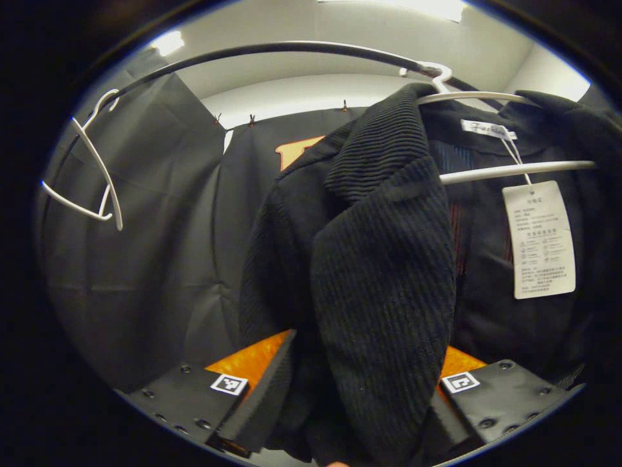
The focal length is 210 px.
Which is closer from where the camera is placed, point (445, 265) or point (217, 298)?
point (445, 265)

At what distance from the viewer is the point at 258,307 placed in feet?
0.51

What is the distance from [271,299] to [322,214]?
0.09m

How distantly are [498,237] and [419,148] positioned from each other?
91 mm

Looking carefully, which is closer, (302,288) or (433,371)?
(433,371)

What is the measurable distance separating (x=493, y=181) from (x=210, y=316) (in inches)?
37.82

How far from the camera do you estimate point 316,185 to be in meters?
0.16

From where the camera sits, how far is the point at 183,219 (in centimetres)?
75.5

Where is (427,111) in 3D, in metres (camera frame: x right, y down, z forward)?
(0.098, -0.126, 0.132)

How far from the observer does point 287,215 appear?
156 mm

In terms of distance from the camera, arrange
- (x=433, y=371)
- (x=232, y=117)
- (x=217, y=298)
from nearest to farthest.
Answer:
(x=433, y=371) < (x=217, y=298) < (x=232, y=117)

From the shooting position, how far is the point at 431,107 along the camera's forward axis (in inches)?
5.15

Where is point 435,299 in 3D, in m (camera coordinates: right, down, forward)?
(0.055, 0.034, 0.076)

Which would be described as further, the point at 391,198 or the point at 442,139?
the point at 442,139

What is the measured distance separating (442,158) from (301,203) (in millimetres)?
116

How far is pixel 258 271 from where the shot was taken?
16.5 centimetres

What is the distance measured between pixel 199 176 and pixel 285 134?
52.7cm

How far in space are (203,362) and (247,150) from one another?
1201mm

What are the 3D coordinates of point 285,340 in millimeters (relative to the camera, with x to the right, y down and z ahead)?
(-19, 75, 113)

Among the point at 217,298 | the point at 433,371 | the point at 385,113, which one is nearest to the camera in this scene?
the point at 433,371

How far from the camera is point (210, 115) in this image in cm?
92.9

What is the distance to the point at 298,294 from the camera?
149 millimetres

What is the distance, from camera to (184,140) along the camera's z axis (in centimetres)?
75.8
